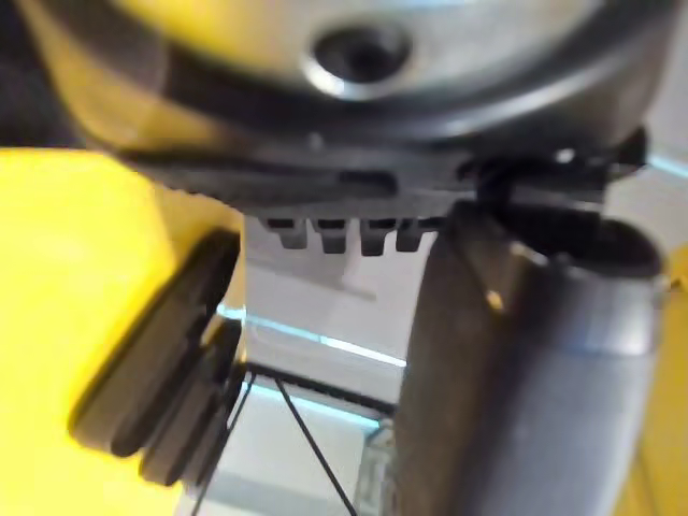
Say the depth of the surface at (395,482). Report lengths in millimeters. Around 90 millimeters.
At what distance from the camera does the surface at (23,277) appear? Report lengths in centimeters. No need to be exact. Around 21 centimeters.
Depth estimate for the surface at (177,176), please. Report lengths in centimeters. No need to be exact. Around 6 centimeters.
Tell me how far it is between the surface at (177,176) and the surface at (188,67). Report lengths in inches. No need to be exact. Around 1 inch.
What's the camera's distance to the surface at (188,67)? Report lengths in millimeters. Around 35 millimeters.
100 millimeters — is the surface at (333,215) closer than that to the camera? Yes.
